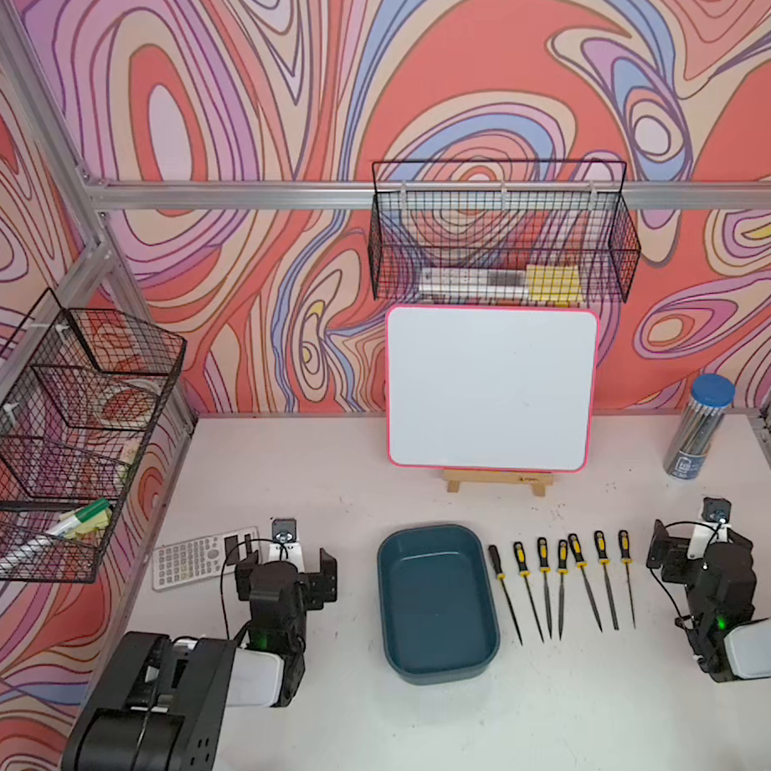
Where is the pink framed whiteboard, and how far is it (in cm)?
(469, 387), 102.6 cm
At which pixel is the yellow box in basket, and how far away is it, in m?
(547, 285), 0.835 m
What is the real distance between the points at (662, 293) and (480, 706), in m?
0.75
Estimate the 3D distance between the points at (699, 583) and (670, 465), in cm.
38.3
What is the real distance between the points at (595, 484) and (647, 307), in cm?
32.7
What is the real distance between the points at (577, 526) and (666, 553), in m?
0.21
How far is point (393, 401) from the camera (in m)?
1.04
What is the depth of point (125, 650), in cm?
50.4
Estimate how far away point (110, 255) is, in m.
0.96
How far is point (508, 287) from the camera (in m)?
0.84
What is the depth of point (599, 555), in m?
1.02
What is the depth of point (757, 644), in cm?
66.3
